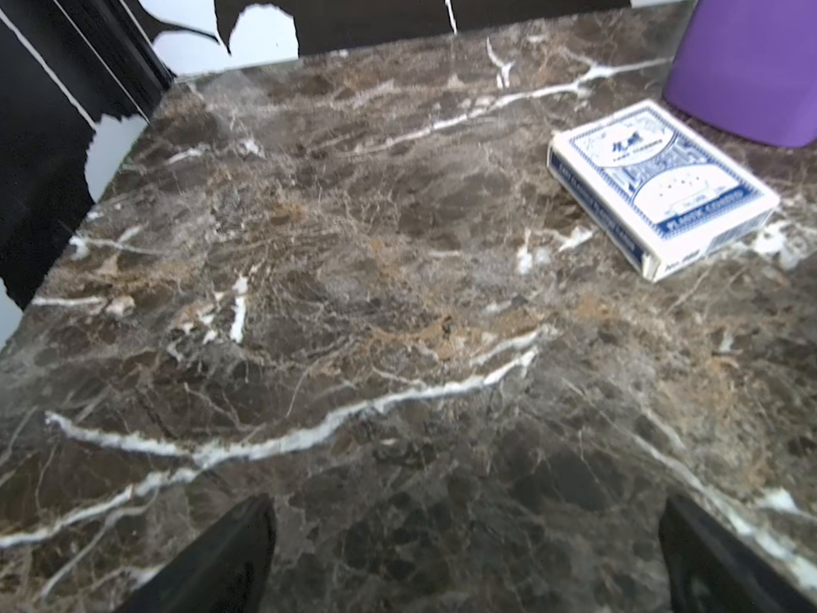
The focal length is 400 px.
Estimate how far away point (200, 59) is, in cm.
37.7
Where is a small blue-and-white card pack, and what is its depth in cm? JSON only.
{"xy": [666, 194], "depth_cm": 18.9}
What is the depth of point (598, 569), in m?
0.130
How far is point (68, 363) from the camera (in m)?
0.202
